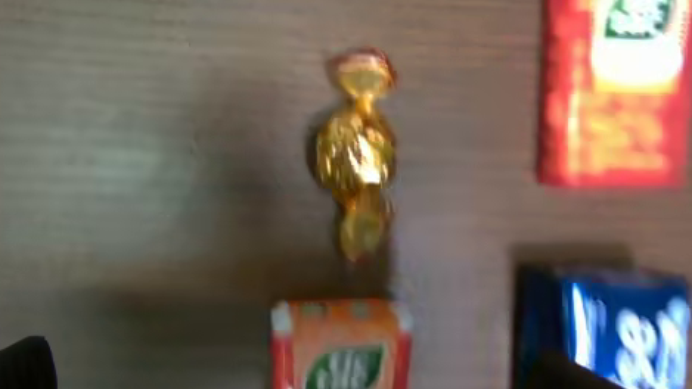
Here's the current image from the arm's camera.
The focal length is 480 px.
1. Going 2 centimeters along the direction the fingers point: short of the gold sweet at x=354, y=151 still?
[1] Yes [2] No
[1]
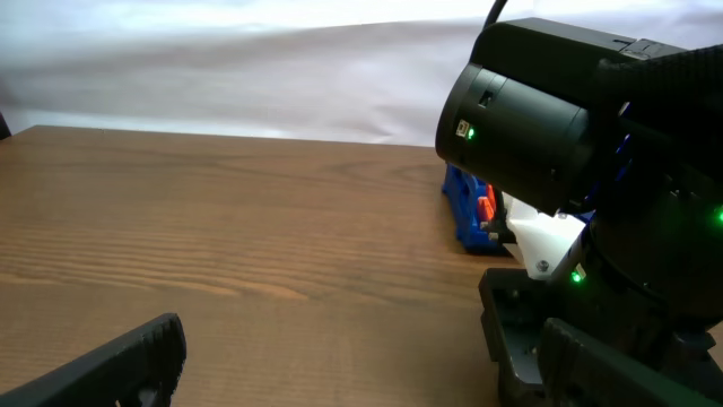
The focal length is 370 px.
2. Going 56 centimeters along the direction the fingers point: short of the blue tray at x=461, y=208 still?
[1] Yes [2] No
[2]
